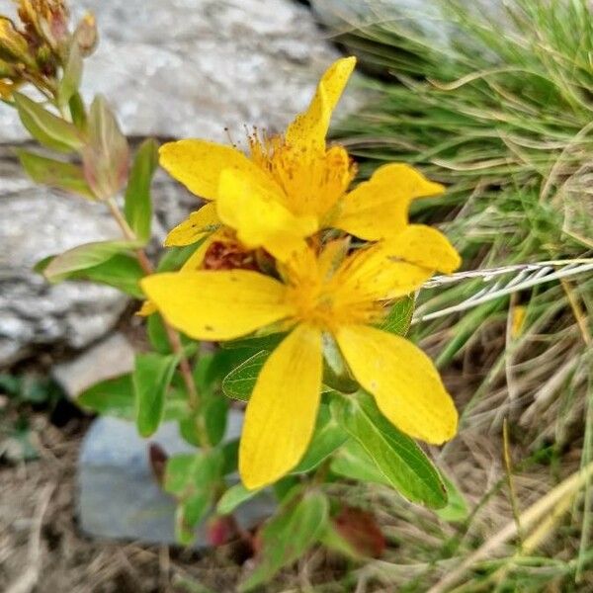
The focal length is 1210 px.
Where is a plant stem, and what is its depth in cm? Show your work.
Location: (168, 328)
Edges: (111, 198), (208, 447)
Size in pixels = sqrt((208 - 111)^2 + (447 - 198)^2) = 267 px
True size ≈ 3.1 cm
Distance from the camera = focal length * true size / size in pixels = 1210 * 3.1 / 267 = 14.0 cm
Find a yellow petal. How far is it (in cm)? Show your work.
Location: (283, 409)
Edges: (253, 488), (308, 326)
Size in pixels = sqrt((308 - 253)^2 + (488 - 326)^2) = 171 px
True size ≈ 1.3 cm
Distance from the camera = focal length * true size / size in pixels = 1210 * 1.3 / 171 = 9.2 cm
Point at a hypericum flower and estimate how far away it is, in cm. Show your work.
Location: (301, 349)
Edges: (168, 322), (432, 364)
Size in pixels = sqrt((432 - 168)^2 + (364 - 322)^2) = 267 px
True size ≈ 2.1 cm
Distance from the camera = focal length * true size / size in pixels = 1210 * 2.1 / 267 = 9.5 cm
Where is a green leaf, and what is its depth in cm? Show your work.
Location: (390, 451)
Edges: (340, 396), (443, 506)
Size in pixels = sqrt((443 - 340)^2 + (506 - 396)^2) = 151 px
True size ≈ 1.3 cm
Distance from the camera = focal length * true size / size in pixels = 1210 * 1.3 / 151 = 10.4 cm
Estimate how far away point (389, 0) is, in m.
0.200
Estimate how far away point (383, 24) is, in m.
0.195
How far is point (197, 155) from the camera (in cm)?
9.7
